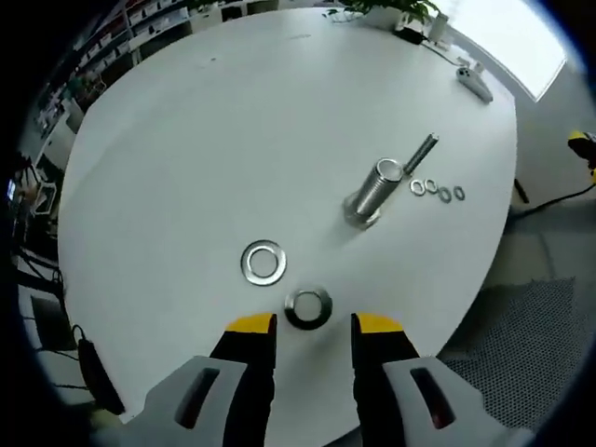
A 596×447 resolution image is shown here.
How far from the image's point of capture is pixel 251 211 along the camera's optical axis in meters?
0.164

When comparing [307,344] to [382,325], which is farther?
[307,344]

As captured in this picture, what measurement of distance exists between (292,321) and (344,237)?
0.080 meters

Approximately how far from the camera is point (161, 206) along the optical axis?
16.0 centimetres

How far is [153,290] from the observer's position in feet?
0.441

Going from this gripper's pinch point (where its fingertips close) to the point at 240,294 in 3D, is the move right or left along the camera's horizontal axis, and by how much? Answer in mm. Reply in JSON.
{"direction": "left", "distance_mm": 52}

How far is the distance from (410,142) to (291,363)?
26.3 centimetres

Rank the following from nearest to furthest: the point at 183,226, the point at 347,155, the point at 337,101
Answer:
the point at 183,226, the point at 347,155, the point at 337,101

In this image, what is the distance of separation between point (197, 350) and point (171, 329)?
31 millimetres

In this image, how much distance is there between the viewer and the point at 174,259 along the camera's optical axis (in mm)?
146

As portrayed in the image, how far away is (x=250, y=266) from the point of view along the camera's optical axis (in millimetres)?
149

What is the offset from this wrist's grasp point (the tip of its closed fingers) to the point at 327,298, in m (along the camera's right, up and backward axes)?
(0.015, -0.004, -0.021)

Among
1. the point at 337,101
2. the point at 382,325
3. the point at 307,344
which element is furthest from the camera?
the point at 337,101

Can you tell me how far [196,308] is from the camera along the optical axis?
0.442 feet

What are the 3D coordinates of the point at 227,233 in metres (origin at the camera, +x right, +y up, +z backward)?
(-0.070, -0.005, -0.157)

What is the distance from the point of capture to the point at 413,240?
16.5cm

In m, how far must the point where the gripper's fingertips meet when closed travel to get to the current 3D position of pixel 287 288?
0.027

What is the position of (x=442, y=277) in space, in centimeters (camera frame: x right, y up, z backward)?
(12.6, -4.8, -15.5)

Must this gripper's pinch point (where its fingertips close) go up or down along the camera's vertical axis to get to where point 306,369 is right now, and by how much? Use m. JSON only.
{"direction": "down", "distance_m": 0.061}

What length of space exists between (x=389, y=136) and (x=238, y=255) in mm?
207

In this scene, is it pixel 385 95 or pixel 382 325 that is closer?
pixel 382 325

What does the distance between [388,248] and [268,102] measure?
0.718ft

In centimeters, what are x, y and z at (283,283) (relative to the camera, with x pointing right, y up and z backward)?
(-2.1, -4.3, -14.7)

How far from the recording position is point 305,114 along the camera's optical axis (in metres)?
0.206

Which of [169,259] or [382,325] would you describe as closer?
[382,325]

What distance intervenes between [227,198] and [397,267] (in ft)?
0.529

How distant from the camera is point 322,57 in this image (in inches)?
10.62
